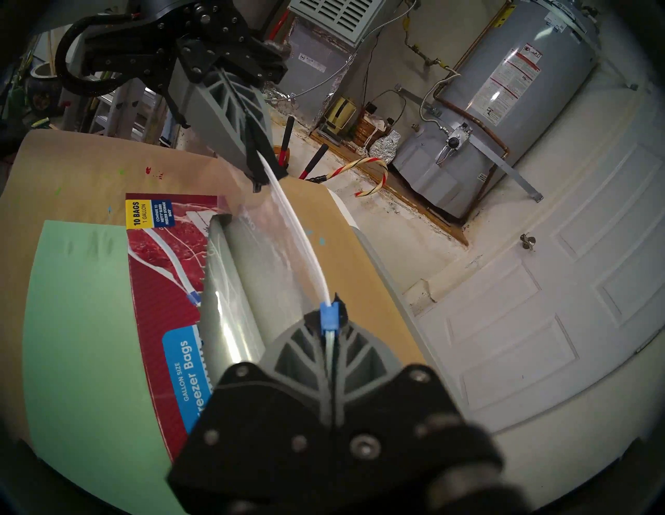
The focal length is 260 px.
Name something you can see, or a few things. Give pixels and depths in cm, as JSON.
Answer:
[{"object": "small blue zipper", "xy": [329, 315], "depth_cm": 10.7}]

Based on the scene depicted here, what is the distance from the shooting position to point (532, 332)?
2.984ft

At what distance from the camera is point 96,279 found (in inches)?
6.76

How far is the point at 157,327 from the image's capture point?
17.9 centimetres

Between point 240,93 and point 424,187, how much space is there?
1.366 m

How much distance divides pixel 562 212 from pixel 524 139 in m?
0.484

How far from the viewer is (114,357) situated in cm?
14.9

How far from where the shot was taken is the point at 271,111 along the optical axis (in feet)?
4.073

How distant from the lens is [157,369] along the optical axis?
0.527ft

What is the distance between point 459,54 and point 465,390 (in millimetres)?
1903

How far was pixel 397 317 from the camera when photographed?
0.351 m

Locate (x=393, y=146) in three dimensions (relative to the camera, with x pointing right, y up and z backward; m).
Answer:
(0.399, 0.656, -1.521)

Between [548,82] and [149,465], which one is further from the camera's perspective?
[548,82]

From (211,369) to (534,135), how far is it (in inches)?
70.80

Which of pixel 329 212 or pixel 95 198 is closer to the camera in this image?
pixel 95 198

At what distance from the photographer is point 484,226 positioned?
1.461 metres

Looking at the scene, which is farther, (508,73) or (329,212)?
(508,73)

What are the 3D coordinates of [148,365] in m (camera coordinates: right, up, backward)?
(-0.128, -0.080, -0.159)
